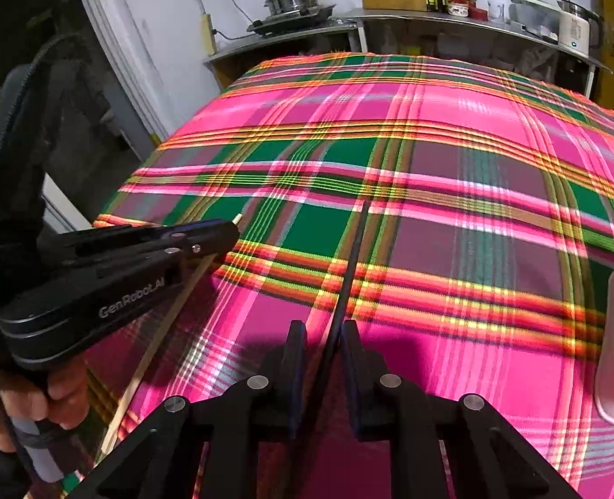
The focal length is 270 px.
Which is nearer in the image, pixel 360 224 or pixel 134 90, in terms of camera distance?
pixel 360 224

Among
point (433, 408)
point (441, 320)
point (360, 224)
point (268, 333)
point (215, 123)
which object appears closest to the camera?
point (433, 408)

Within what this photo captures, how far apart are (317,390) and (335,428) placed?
20 mm

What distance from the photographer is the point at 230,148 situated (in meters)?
0.256

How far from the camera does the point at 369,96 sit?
253 mm

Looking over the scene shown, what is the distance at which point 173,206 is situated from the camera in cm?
22.4

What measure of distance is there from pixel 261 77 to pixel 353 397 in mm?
500

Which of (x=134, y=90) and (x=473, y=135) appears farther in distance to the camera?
(x=134, y=90)

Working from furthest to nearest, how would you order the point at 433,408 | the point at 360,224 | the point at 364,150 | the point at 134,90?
the point at 134,90 > the point at 364,150 > the point at 360,224 > the point at 433,408

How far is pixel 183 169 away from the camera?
0.857 feet

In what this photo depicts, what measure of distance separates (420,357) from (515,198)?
0.402ft

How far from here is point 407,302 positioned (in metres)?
0.123

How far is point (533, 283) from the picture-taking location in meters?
0.106

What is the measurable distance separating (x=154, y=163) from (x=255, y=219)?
0.214m

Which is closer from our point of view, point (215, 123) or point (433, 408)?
point (433, 408)

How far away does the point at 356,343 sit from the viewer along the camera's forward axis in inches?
3.84

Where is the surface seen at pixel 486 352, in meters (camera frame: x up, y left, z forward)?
(-0.046, -0.081, 0.097)

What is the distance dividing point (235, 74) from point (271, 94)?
1143 mm

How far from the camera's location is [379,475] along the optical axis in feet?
0.262

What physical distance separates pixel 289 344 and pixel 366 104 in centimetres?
24.0

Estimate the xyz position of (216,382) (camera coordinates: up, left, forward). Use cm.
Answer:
(-6.7, 4.7, 12.3)

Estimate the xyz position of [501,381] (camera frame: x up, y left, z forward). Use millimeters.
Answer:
(-58, -85, 87)

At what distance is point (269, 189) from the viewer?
196mm
